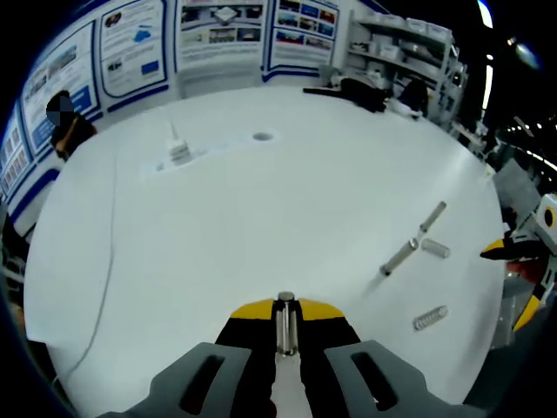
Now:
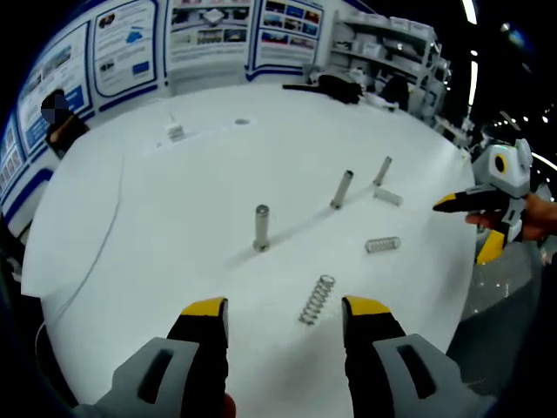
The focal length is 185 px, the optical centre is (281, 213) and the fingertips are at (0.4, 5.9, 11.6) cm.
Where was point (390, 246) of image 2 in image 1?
[437, 316]
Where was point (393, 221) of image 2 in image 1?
[438, 277]
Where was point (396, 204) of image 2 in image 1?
[443, 256]
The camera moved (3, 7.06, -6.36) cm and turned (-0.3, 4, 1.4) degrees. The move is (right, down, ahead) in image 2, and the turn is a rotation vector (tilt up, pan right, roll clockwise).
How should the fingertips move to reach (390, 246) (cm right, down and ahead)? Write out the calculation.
In image 1: (437, 316)
Lens distortion: too large to triangulate
Depth by eye: about 20.9 cm
Right of the camera: about 14.2 cm
Down from the camera: about 4.3 cm
Offset = (right, down, depth) - fingertips = (14.2, 4.3, 20.9) - (0.4, 5.9, 11.6) = (13.8, -1.6, 9.3) cm
Between the fingers? no
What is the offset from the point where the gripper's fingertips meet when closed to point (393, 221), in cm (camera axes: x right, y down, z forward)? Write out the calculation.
In image 1: (438, 277)
Lens distortion: too large to triangulate
Depth by eye: about 24.7 cm
Right of the camera: about 17.3 cm
Down from the camera: about 1.3 cm
Offset = (right, down, depth) - fingertips = (17.3, 1.3, 24.7) - (0.4, 5.9, 11.6) = (16.9, -4.6, 13.1) cm
Between the fingers? no
